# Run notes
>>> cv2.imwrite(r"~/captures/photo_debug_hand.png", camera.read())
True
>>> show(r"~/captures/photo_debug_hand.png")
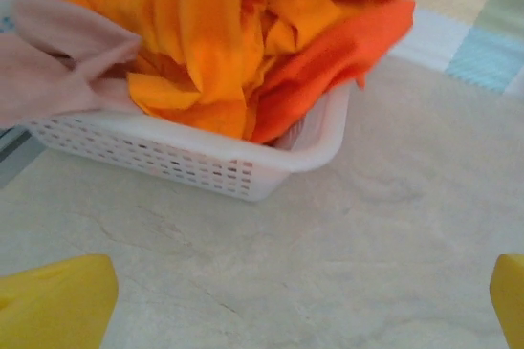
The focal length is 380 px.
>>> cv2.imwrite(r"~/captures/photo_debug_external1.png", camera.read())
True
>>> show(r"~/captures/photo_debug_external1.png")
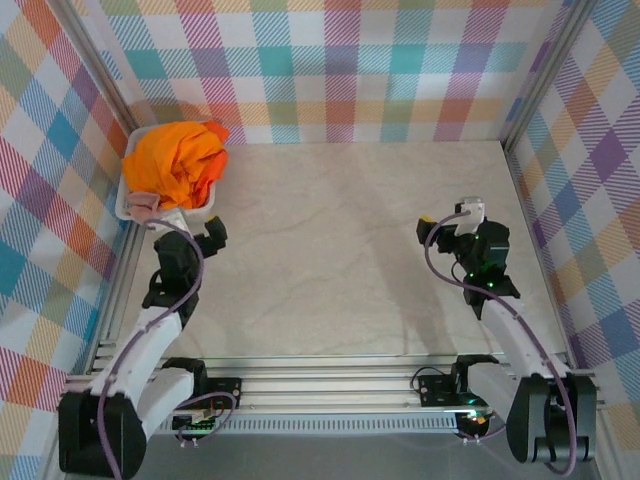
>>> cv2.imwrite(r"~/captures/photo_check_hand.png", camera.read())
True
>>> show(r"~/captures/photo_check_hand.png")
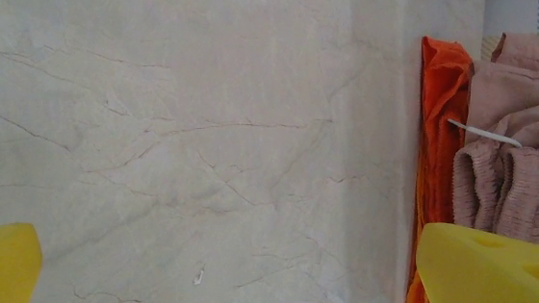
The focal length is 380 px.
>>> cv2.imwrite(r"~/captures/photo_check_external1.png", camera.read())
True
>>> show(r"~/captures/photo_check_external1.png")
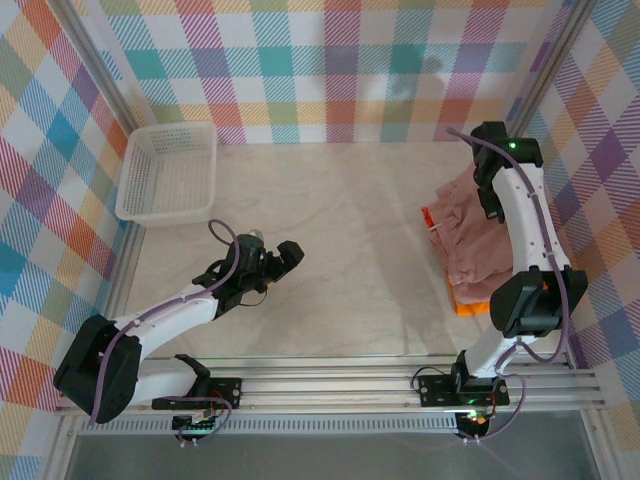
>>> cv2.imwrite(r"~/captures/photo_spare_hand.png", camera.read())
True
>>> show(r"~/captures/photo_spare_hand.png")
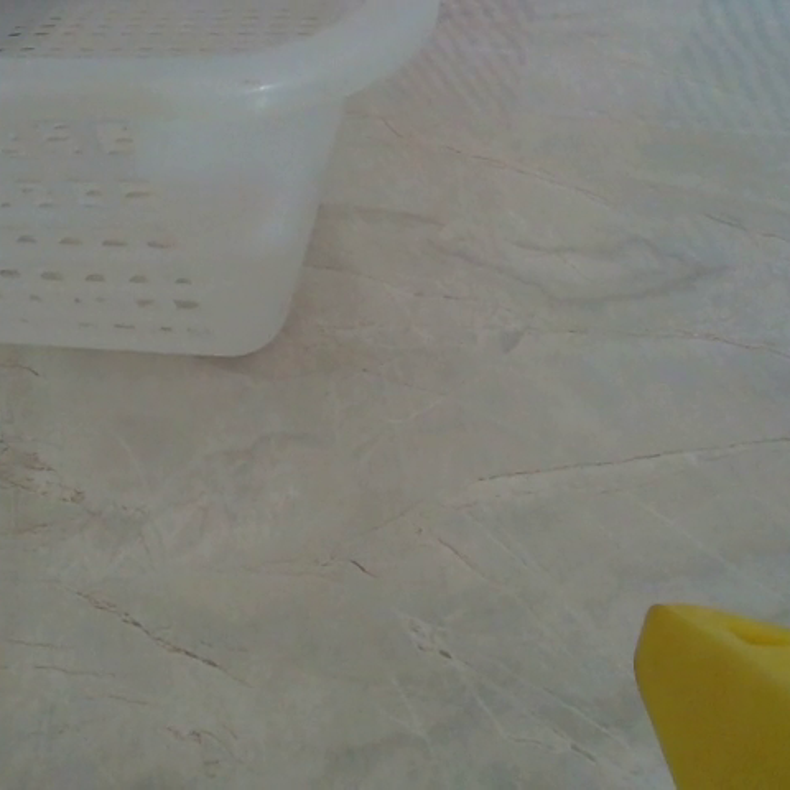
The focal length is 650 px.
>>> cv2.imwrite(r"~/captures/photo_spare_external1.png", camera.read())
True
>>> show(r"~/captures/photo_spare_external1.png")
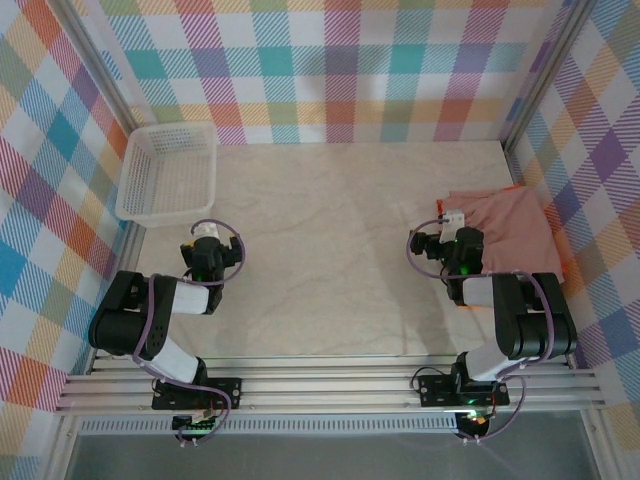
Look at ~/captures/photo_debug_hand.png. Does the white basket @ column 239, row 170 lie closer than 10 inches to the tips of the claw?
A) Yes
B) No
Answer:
A
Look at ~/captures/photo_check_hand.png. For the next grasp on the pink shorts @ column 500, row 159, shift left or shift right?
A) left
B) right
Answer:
B
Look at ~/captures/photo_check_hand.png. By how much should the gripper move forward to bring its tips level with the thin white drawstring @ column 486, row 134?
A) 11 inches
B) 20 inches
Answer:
A
